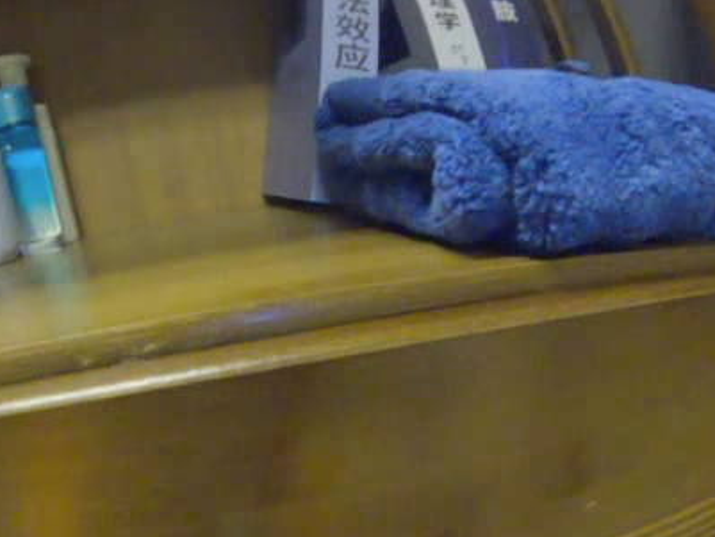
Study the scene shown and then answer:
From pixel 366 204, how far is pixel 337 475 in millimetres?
139

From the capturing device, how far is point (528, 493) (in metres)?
0.14

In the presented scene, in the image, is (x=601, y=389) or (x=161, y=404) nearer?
(x=161, y=404)

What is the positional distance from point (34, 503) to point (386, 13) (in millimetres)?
372

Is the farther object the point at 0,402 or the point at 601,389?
the point at 601,389

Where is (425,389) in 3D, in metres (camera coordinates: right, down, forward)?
(0.015, 0.029, 0.124)

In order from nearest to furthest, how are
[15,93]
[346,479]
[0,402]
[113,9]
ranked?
[0,402], [346,479], [15,93], [113,9]

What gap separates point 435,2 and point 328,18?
7.2cm

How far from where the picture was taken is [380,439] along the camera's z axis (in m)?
0.12

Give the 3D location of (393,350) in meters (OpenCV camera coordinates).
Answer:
(0.008, 0.019, 0.120)

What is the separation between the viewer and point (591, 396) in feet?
0.46

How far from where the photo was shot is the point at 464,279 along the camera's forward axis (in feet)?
0.46

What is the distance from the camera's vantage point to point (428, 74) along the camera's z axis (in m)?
0.18

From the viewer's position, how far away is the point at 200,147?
17.94 inches

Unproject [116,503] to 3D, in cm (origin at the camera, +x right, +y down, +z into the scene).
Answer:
(-5.0, 5.7, 10.8)

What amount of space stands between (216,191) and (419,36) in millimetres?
222

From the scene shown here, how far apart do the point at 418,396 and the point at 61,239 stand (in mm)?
342

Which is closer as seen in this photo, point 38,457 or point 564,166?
point 38,457

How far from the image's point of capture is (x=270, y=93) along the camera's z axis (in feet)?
1.54

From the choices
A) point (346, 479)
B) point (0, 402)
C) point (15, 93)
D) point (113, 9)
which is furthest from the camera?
point (113, 9)

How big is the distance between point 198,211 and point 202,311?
1.169ft

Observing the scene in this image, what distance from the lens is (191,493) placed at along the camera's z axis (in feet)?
0.37

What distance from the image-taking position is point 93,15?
41.7cm
